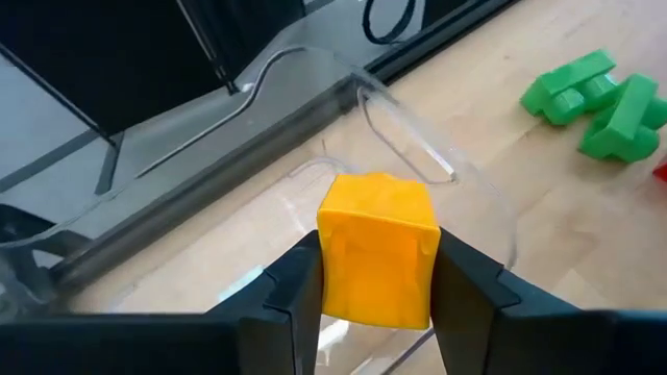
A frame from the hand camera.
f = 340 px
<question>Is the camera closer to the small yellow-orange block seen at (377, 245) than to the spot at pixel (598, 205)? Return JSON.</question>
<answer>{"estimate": true}</answer>
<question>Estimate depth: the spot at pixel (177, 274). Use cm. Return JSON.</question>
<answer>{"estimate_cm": 26.0}</answer>
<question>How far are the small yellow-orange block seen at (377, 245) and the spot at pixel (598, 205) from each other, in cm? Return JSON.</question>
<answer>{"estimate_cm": 25.0}</answer>
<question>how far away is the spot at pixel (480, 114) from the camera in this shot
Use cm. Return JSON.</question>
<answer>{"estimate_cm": 29.6}</answer>
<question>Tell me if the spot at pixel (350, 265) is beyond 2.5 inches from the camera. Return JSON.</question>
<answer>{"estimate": true}</answer>
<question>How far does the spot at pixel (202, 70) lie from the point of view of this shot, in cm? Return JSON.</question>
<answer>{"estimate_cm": 132.9}</answer>
